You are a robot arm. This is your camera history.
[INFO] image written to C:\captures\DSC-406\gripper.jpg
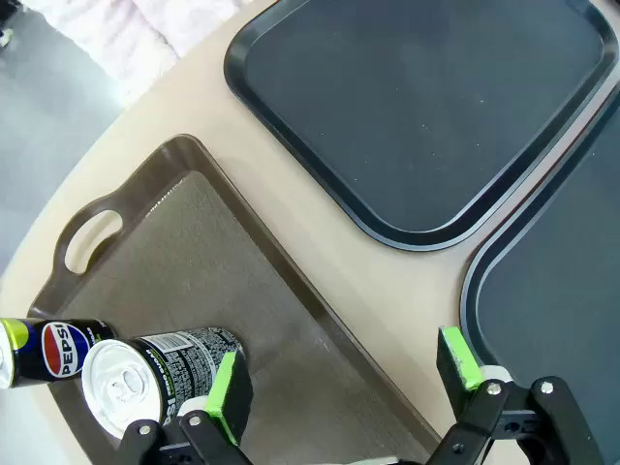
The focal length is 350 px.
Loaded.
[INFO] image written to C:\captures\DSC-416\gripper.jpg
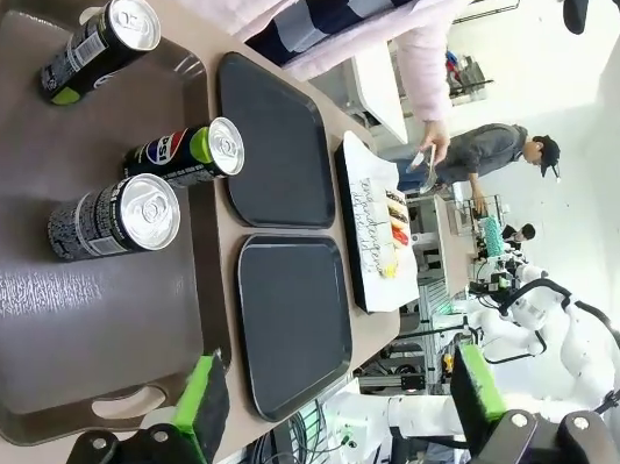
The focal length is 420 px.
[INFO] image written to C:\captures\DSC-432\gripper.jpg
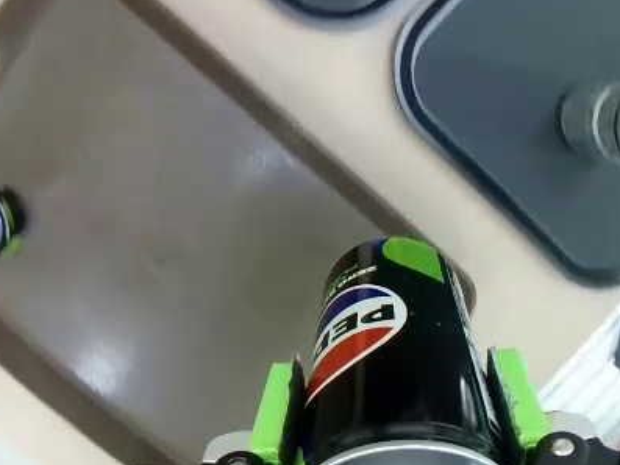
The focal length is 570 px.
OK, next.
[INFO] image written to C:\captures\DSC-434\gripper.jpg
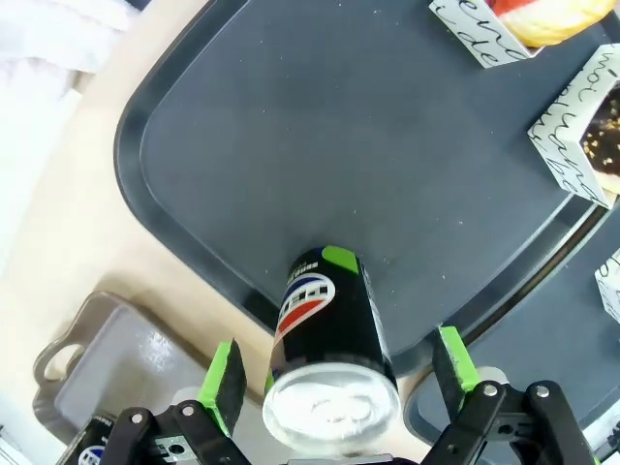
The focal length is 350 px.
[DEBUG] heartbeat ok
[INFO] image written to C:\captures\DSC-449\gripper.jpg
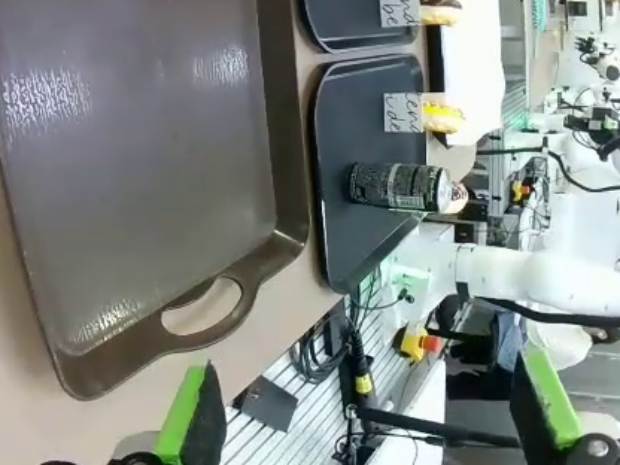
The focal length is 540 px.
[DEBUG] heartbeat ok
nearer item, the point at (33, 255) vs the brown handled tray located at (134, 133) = The point at (33, 255).
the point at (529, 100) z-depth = 247.5cm.
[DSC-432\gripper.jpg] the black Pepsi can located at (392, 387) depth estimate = 11.3cm.
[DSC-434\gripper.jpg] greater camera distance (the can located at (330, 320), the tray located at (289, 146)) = The tray.
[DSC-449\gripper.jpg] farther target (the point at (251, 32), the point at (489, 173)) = The point at (489, 173).
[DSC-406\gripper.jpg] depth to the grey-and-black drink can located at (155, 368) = 14.2cm.
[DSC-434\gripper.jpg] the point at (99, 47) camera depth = 17.7cm.
